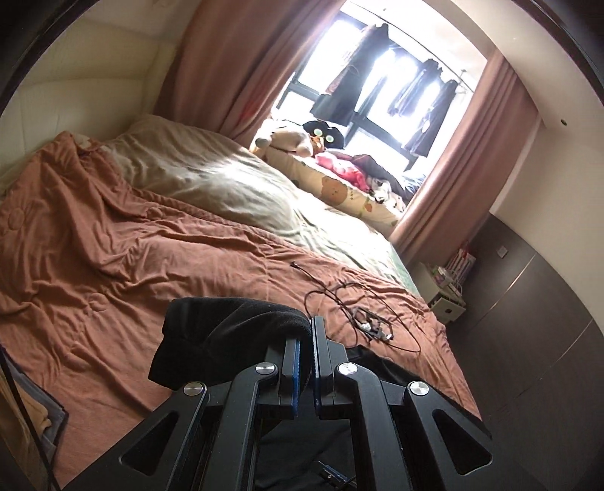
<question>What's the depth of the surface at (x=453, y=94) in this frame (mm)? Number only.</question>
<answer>1282</answer>
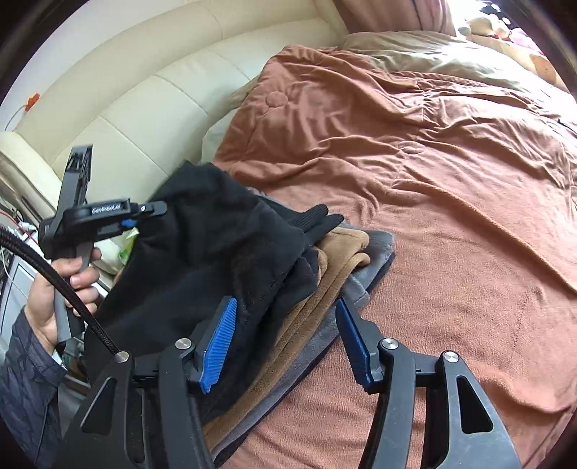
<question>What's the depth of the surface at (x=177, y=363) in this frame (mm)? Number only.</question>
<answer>65</answer>
